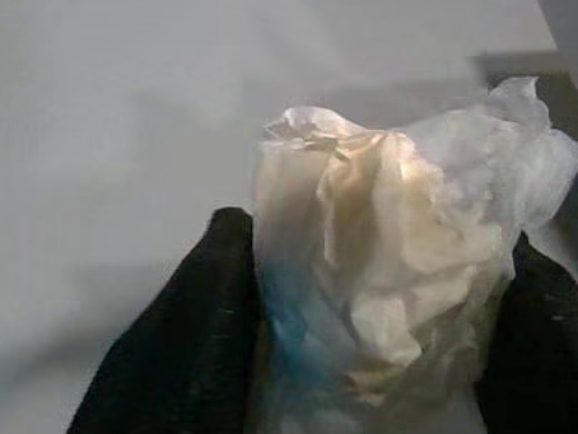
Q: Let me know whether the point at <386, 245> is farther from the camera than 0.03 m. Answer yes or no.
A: yes
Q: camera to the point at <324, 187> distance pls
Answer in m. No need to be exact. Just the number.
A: 0.07
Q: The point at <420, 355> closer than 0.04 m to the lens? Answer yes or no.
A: no
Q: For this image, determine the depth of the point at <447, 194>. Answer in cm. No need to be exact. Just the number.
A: 7
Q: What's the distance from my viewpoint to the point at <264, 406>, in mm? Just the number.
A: 77
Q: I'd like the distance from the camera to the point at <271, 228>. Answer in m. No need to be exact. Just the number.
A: 0.08
